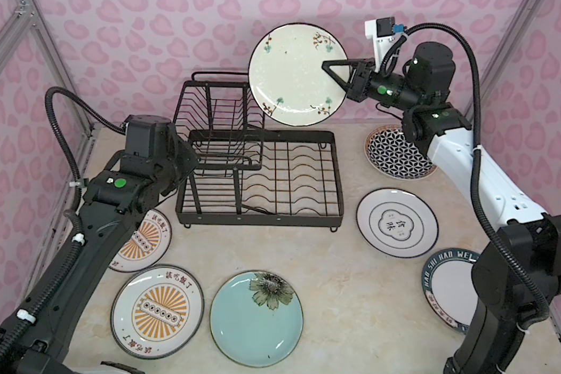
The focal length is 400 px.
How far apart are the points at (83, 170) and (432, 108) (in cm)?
93.6
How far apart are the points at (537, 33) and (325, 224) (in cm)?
69.1
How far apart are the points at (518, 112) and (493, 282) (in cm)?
70.5
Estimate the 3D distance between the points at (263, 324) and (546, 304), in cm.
51.3
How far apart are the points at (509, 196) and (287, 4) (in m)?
0.68
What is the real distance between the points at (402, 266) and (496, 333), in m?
0.37
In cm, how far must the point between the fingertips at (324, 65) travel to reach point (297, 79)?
5.9
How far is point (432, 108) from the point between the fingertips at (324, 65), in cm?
22.0
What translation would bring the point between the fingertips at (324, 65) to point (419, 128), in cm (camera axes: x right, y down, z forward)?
13.2, 13.1, -12.9
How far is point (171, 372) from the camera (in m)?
0.80
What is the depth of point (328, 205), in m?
1.02
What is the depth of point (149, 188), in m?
0.55
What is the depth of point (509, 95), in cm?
107.6
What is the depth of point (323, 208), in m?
1.01
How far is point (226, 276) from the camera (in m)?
0.91
